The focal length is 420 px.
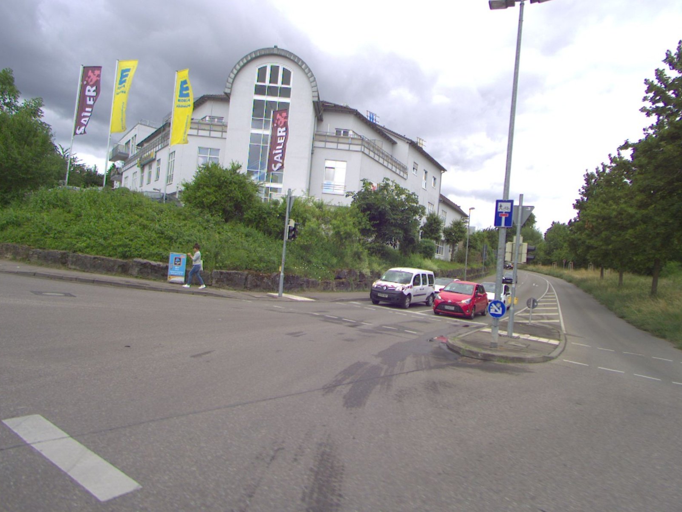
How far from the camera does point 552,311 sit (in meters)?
25.0

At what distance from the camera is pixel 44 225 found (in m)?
17.0

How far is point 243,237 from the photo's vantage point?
20.8 meters

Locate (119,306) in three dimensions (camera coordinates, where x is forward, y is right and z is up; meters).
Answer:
(9.91, -5.09, -1.11)

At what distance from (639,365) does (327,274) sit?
1481 centimetres

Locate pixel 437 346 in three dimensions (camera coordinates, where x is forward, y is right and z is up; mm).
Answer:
(10029, 2347, -2104)

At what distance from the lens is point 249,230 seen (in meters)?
21.2

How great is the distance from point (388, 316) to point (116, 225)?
38.6 ft

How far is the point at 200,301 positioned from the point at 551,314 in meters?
19.5

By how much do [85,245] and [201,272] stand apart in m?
4.73

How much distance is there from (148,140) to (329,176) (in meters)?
33.2

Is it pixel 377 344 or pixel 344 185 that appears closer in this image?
pixel 377 344

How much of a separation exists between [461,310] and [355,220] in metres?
12.7

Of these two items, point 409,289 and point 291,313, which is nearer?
point 291,313

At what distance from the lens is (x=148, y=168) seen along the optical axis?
1921 inches

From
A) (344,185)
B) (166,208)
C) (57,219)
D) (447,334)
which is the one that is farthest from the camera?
(344,185)

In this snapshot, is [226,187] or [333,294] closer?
[333,294]

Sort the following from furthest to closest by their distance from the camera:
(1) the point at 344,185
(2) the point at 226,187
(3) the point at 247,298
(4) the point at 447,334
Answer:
1. (1) the point at 344,185
2. (2) the point at 226,187
3. (3) the point at 247,298
4. (4) the point at 447,334

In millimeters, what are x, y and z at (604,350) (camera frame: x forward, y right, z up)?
(12533, 8113, -2802)

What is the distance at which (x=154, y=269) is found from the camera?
16.7 metres

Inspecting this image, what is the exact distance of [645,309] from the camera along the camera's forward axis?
22.2 m

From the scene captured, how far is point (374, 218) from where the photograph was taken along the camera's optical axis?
100ft

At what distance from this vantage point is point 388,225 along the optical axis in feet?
98.5
